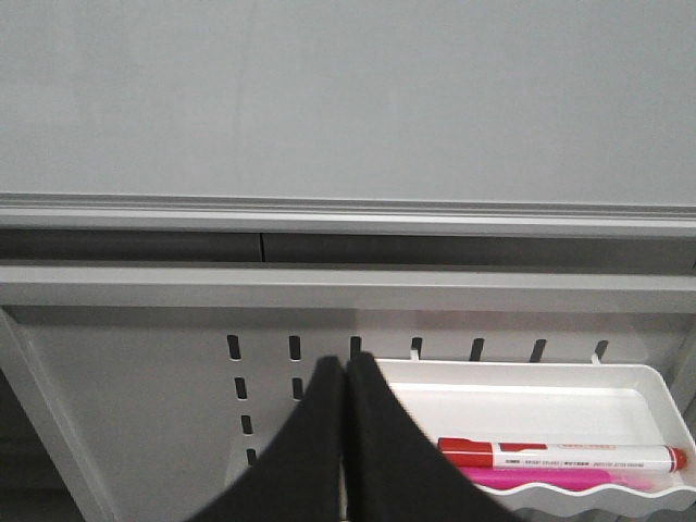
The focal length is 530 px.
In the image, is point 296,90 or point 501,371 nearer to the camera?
point 296,90

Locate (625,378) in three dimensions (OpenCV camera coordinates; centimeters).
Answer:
(17.6, 8.3, 34.5)

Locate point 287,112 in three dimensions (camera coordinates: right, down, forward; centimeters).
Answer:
(-3.0, -6.4, 25.0)

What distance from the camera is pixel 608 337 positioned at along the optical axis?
34.2 centimetres

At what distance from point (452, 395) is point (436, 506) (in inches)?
11.26

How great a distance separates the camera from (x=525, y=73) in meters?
0.24

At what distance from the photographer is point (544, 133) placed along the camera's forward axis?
25.9cm

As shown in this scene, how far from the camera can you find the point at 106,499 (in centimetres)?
44.0

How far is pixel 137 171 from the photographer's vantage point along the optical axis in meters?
0.27

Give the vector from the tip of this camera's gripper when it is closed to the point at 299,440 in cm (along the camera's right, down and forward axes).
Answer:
(-0.9, -0.3, -3.8)

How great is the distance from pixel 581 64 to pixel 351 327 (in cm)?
19.0

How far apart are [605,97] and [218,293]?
220 mm

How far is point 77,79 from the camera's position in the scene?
0.24 meters

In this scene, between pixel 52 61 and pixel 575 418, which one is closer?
pixel 52 61

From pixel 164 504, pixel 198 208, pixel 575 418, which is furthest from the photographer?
pixel 164 504

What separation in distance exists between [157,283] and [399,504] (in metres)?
0.26

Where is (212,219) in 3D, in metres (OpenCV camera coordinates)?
(-0.072, -0.016, 0.274)

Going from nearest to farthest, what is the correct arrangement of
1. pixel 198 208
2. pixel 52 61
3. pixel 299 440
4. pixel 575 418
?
pixel 299 440 → pixel 52 61 → pixel 198 208 → pixel 575 418

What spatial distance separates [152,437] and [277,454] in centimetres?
36.5

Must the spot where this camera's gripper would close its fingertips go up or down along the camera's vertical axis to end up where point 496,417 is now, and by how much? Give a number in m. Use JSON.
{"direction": "down", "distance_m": 0.071}

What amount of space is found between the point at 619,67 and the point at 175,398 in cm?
33.0

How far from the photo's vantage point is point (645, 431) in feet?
1.05

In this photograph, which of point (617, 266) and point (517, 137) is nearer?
point (517, 137)

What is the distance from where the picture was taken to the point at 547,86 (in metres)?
0.24

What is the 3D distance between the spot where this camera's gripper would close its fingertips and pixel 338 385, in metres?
0.02

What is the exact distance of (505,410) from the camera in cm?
33.1

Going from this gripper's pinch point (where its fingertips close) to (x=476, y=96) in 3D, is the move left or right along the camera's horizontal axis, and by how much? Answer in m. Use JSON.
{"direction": "right", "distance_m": 0.057}
